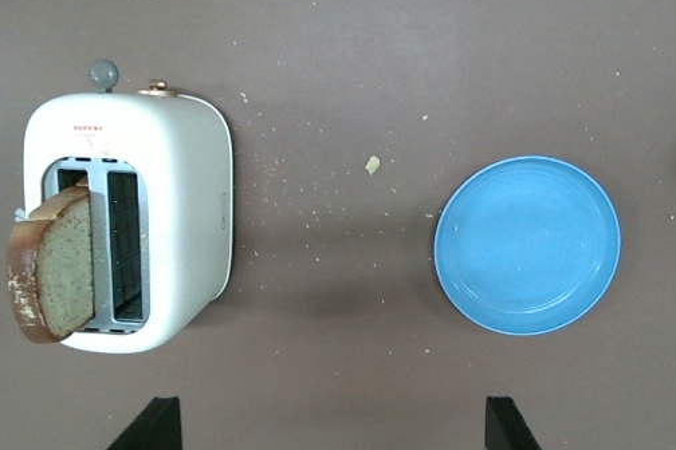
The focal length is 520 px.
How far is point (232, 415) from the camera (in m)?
0.63
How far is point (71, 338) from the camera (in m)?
0.44
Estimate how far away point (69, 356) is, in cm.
62.8
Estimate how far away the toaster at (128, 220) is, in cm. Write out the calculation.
Real span ≈ 21.8 cm
Opposite edges: (128, 94), (128, 352)
Span in the image = 352 - 94 = 258 px
Distance from the camera = focal length · real span / span in the image = 520 · 21.8 / 258 = 43.9 cm
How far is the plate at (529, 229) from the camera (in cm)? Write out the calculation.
Real span ≈ 19.7 cm
Opposite edges: (435, 245), (620, 245)
Span in the image = 620 - 435 = 185 px
Distance from the camera = focal length · real span / span in the image = 520 · 19.7 / 185 = 55.4 cm
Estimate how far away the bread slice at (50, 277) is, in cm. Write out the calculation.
Real span ≈ 10.7 cm
Opposite edges: (47, 200), (53, 342)
Span in the image = √((53 - 47)² + (342 - 200)²) = 142 px
Distance from the camera = focal length · real span / span in the image = 520 · 10.7 / 142 = 39.2 cm
